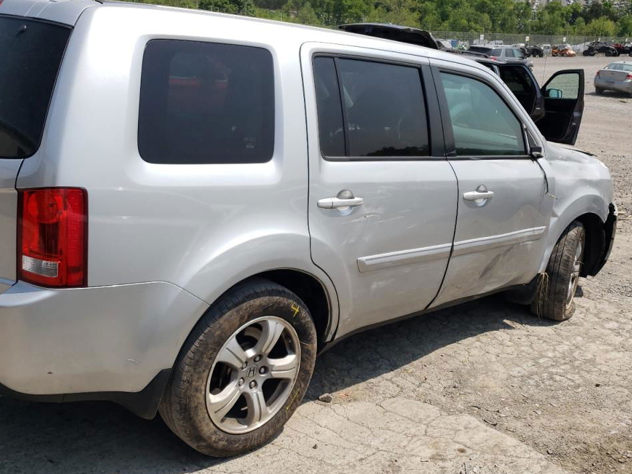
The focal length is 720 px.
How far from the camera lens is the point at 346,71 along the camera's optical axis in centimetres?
351

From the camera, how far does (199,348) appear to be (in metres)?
2.87

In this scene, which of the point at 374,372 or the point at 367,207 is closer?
the point at 367,207

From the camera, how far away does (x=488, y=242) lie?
429cm

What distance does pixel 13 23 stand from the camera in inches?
111

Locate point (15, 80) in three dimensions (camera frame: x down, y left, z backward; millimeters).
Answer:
(-601, 1152, -2684)

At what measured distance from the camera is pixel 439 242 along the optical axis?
3.93 meters

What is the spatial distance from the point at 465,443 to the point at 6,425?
85.5 inches

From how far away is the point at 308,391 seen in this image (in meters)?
3.94

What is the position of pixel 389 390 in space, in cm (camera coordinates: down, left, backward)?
(85, -41, -404)

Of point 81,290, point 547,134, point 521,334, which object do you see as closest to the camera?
point 81,290

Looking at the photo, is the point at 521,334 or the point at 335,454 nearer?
the point at 335,454

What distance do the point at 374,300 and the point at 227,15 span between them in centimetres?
159

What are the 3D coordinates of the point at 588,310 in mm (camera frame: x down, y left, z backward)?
(568, -2122, -5692)

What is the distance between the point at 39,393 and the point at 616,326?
4220 mm

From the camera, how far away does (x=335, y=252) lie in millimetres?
3344

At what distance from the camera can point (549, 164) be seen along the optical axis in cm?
484

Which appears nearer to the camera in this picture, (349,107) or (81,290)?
(81,290)

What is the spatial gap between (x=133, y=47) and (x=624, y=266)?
5728mm

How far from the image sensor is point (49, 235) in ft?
8.14

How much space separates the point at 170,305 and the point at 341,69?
4.85 ft

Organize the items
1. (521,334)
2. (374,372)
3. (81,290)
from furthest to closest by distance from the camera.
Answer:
(521,334) > (374,372) > (81,290)

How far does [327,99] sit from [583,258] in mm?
3283
